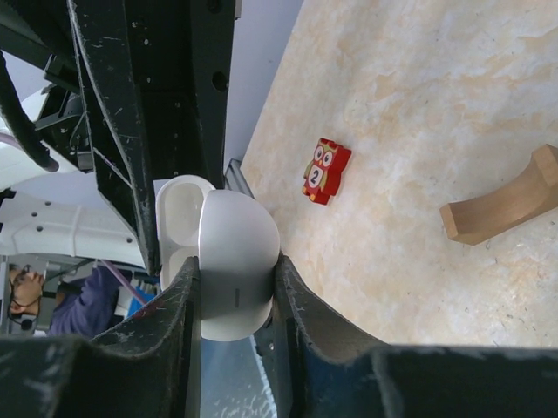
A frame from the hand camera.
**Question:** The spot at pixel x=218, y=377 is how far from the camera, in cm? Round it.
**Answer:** Approximately 62 centimeters.

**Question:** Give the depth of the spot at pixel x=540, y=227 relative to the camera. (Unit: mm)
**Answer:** Approximately 235 millimeters.

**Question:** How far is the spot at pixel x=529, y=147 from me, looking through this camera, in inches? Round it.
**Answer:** Approximately 10 inches.

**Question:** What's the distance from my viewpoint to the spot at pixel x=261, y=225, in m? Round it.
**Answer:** Approximately 0.13 meters.

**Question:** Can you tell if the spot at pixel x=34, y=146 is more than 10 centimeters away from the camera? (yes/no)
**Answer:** Yes.

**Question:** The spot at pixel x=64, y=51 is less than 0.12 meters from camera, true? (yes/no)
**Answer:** No.

